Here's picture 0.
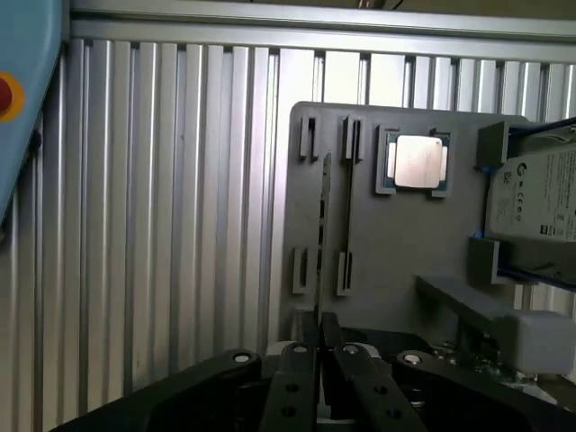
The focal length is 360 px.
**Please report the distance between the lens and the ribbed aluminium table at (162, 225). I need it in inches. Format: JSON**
{"value_in": 12.2}

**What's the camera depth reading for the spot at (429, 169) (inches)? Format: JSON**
{"value_in": 11.6}

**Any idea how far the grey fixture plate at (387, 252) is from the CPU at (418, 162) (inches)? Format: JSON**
{"value_in": 3.2}

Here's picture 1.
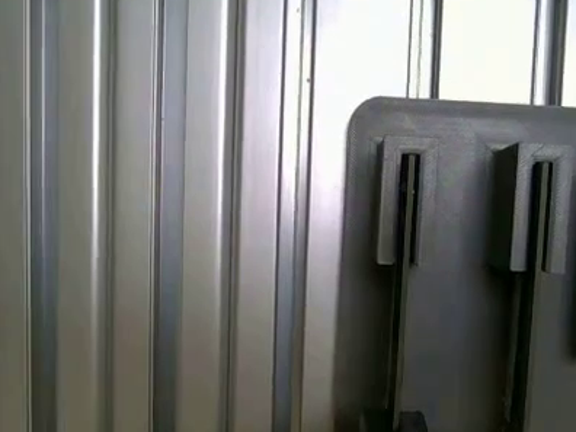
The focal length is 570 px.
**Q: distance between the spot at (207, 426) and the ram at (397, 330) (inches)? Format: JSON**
{"value_in": 2.8}

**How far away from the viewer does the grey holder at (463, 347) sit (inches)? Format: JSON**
{"value_in": 6.9}

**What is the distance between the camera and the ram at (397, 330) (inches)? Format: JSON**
{"value_in": 6.7}

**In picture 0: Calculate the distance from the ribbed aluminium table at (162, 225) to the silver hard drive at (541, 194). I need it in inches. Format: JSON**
{"value_in": 11.6}

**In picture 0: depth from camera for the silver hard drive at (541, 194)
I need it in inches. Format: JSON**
{"value_in": 9.6}

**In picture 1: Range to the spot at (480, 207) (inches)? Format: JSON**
{"value_in": 6.9}

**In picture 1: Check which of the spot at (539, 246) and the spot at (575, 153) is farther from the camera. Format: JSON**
{"value": "spot at (575, 153)"}

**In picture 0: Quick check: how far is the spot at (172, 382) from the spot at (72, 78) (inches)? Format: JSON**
{"value_in": 12.3}

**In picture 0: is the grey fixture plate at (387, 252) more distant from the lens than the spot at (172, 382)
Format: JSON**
{"value": true}

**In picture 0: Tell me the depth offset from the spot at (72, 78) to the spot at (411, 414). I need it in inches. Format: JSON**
{"value_in": -9.1}

